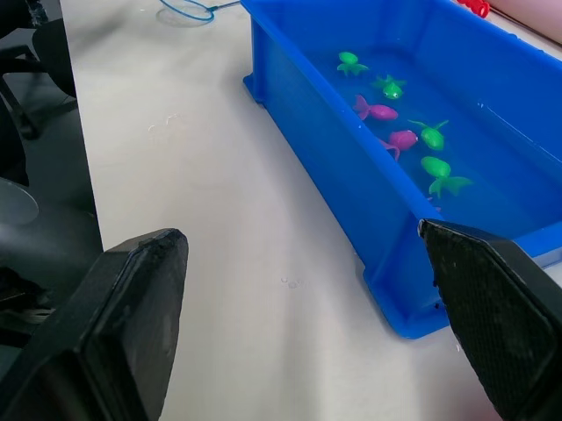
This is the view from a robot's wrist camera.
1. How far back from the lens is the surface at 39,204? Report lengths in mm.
I'd say 340 millimeters.
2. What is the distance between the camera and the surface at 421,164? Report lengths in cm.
It's 26.9 centimeters away.
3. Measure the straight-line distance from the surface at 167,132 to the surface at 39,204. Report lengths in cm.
Close to 15.4 centimeters.
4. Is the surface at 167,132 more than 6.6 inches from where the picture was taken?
yep
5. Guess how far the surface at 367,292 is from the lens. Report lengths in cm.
Around 21.8 centimeters.
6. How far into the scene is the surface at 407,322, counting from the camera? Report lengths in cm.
I'd estimate 20.0 centimeters.
